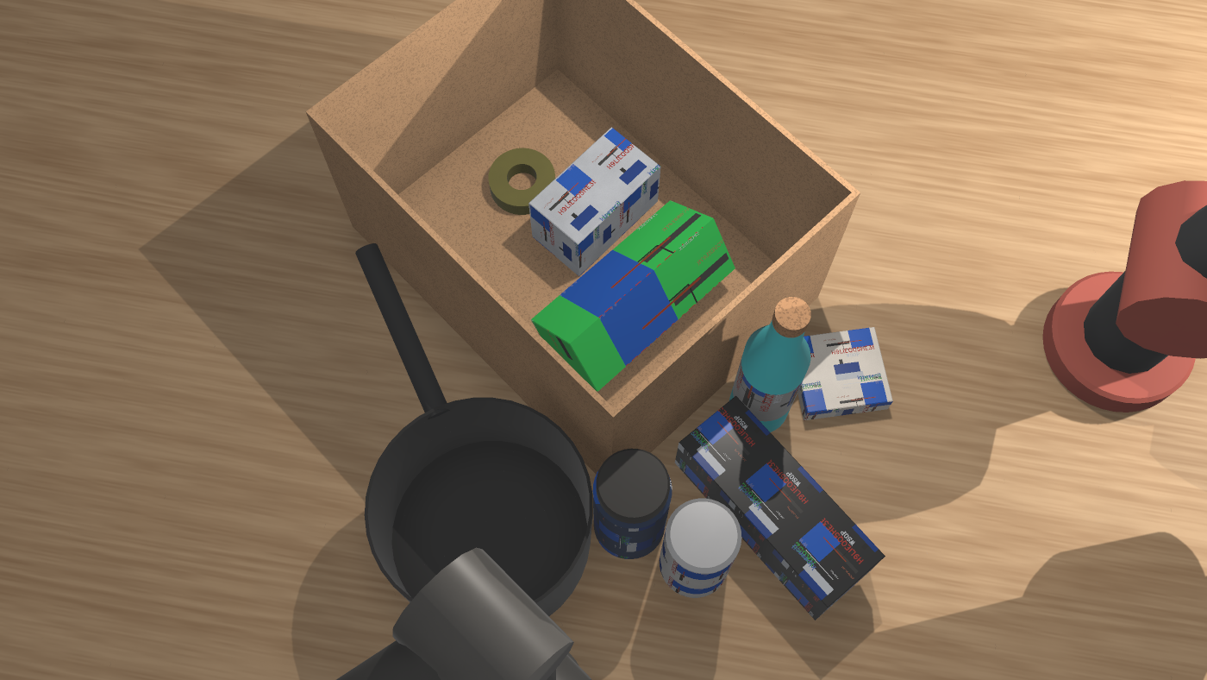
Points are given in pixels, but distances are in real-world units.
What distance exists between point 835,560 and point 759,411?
0.15 m

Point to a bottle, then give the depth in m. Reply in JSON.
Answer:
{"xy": [775, 364], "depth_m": 1.040}

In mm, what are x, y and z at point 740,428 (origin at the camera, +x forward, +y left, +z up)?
(1118, -128, -83)

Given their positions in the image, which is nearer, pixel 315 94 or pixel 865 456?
pixel 865 456

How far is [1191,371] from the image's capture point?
46.51 inches

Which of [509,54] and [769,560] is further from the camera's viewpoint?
[509,54]

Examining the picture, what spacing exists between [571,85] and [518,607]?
31.03 inches

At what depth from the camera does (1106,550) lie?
45.06 inches

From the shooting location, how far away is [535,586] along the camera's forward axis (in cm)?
112.6

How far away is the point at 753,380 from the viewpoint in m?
1.07

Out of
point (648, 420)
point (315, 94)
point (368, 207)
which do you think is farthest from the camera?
point (315, 94)

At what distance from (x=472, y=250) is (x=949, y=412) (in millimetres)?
519

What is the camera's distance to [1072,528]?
3.782ft

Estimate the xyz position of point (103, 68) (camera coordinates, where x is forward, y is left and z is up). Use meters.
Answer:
(1.352, 0.568, 0.308)

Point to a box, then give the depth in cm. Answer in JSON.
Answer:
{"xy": [635, 292], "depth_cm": 114.5}

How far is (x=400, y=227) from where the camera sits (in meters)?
1.09

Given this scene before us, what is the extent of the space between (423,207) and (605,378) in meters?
0.29

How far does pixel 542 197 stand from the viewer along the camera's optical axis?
120.2 cm

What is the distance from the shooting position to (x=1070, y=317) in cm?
119.9
